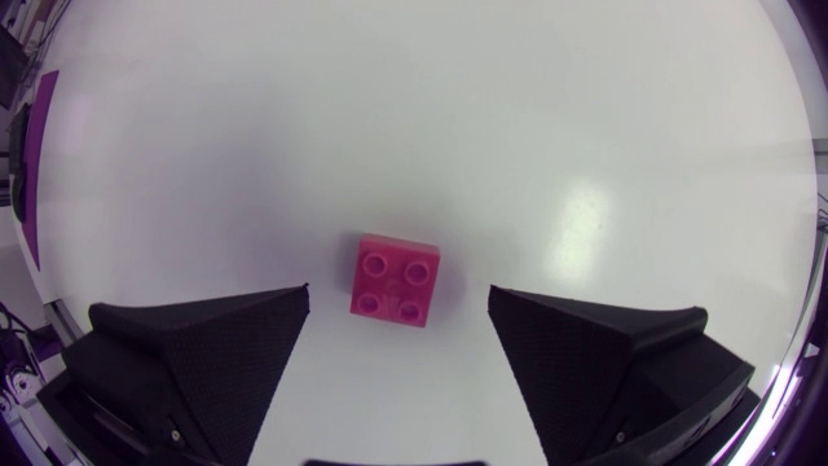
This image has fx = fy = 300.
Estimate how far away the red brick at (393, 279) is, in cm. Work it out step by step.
Physical size ≈ 3.1 cm
Endpoints: (355, 272), (433, 288)
Size in the image = √((433 − 355)² + (288 − 272)²) = 80 px
Depth = focal length × physical size ÷ size in the image = 300 × 3.1 ÷ 80 = 11.6 cm
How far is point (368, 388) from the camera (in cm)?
13.7
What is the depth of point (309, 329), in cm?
13.6
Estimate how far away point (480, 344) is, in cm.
13.0
